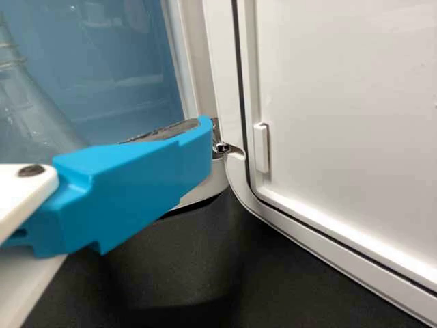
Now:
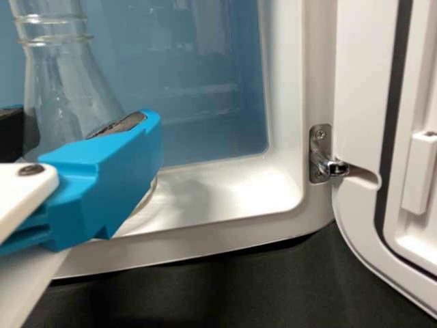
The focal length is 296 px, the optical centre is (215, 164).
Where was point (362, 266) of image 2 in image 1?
[247, 211]
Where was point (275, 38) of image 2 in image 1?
[178, 53]
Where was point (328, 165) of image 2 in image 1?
[217, 146]
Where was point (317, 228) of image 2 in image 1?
[219, 191]
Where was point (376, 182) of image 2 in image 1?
[243, 155]
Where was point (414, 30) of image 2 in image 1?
[245, 63]
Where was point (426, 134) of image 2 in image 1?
[260, 124]
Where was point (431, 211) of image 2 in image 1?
[271, 169]
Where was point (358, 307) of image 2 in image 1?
[241, 236]
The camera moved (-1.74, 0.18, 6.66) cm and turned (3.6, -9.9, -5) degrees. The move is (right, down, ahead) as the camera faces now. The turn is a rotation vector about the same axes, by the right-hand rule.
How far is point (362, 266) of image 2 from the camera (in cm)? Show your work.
Match in image 1: (247, 211)
Lens distortion: small
Without the rotation = (247, 211) rotated by (-3.6, 9.9, 5) degrees = (296, 237)
Shift in x = 296 − 362 = -66 px
Pixels from centre = 296 − 215 = 81 px
Depth = (focal length × move right − pixels from centre × move ahead) / shift = (296 × (-1.74) − 81 × 6.66) / (-66) = (-515.04 − 539.46) / (-66) = -1054.5 / (-66) = 16.0 cm
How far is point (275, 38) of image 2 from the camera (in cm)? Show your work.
Match in image 1: (178, 53)
Lens distortion: small
Without the rotation = (178, 53) rotated by (-3.6, 9.9, 5) degrees = (238, 74)
Shift in x = 238 − 275 = -37 px
Pixels from centre = 238 − 215 = 23 px
Depth = (focal length × move right − pixels from centre × move ahead) / shift = (296 × (-1.74) − 23 × 6.66) / (-37) = (-515.04 − 153.18) / (-37) = -668.22 / (-37) = 18.1 cm
